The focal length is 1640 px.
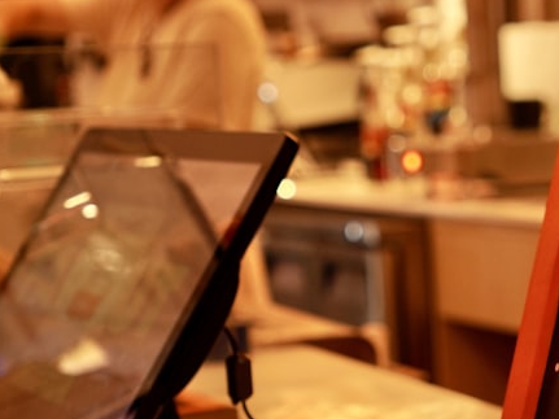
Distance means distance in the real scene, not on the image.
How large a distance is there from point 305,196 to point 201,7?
1127 millimetres

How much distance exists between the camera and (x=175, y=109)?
1.89m

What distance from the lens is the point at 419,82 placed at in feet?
15.3

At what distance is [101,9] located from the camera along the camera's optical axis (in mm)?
3875

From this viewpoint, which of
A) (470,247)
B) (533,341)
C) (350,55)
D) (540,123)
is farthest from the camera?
(350,55)

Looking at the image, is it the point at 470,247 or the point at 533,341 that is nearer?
the point at 533,341

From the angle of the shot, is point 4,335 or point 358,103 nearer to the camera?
point 4,335

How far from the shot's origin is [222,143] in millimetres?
1387

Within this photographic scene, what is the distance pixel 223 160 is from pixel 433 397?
60cm

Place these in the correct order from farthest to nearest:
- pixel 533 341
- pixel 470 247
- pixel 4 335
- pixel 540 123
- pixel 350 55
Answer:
pixel 350 55
pixel 540 123
pixel 470 247
pixel 4 335
pixel 533 341

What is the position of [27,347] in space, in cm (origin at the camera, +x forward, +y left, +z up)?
(150, 23, -12)

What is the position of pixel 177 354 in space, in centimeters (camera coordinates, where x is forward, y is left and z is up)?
(125, 8, -11)

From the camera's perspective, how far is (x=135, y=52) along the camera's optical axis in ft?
6.75

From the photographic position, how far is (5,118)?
1.80 m

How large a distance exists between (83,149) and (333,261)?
2.54m

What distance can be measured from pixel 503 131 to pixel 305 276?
649mm

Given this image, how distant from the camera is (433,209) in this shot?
12.6 ft

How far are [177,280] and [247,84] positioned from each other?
2.06 meters

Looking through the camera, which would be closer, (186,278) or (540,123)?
(186,278)

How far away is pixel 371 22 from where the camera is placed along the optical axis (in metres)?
5.66

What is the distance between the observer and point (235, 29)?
3.41m

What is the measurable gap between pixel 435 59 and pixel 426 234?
889mm

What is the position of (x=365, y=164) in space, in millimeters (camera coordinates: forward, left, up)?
(5070, -265, 141)
